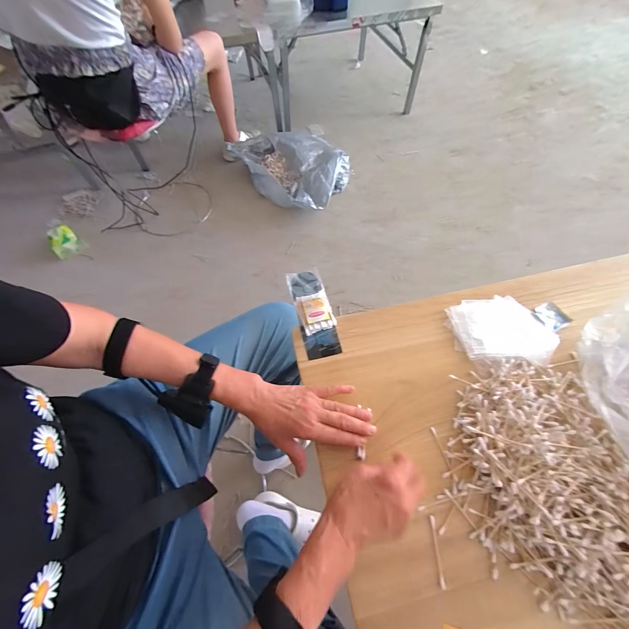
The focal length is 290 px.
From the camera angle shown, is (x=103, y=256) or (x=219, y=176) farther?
(x=219, y=176)

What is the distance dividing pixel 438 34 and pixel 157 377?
108.58 inches

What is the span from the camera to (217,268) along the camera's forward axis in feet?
3.869

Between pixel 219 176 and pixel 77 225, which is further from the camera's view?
pixel 219 176

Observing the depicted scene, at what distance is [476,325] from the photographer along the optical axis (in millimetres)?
495

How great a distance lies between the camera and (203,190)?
1.420 m

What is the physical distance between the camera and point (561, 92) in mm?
1725

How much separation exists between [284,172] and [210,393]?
4.102 feet

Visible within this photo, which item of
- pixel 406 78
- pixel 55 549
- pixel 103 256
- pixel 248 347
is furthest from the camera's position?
pixel 406 78

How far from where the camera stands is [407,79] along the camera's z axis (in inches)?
64.94

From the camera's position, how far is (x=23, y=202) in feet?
4.268

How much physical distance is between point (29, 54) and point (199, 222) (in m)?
0.673

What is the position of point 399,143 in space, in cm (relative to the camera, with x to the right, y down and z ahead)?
(47.2, -95.0, 158.8)

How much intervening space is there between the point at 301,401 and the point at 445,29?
110.72 inches

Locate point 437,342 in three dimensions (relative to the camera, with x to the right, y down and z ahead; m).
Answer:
(0.212, 0.048, 0.494)

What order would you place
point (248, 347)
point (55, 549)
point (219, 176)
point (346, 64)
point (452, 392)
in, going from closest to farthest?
point (55, 549) → point (452, 392) → point (248, 347) → point (219, 176) → point (346, 64)

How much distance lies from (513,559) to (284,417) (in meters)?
0.330

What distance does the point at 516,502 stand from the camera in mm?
361

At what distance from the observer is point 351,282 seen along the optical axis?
1185 millimetres

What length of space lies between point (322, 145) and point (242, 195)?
18.49 inches

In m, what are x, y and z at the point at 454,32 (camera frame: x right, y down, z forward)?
(0.973, -1.964, 1.997)

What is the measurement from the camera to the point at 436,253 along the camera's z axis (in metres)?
1.223
